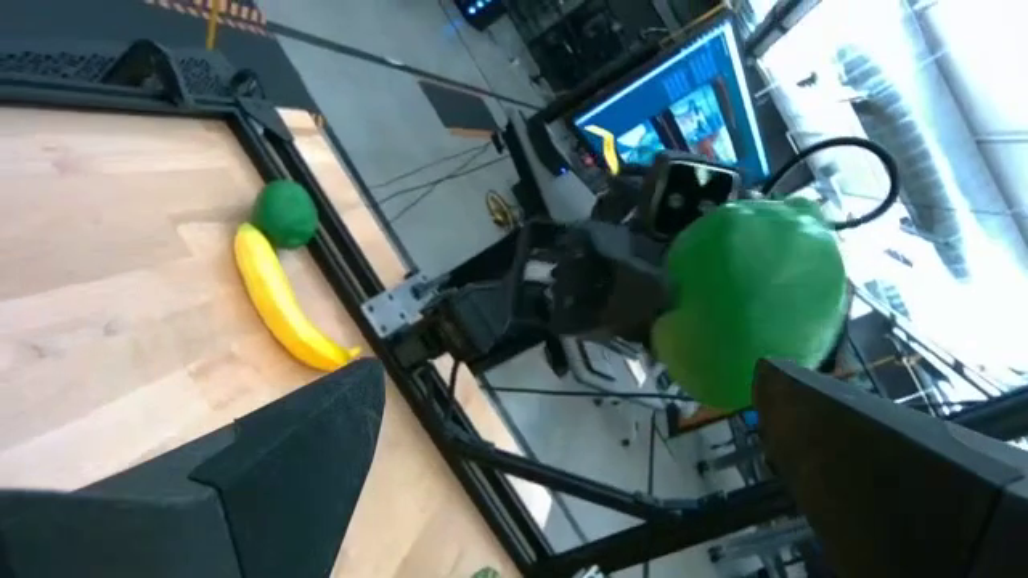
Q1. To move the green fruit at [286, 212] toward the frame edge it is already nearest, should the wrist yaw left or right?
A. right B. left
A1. A

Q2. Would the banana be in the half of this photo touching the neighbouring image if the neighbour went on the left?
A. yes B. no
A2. A

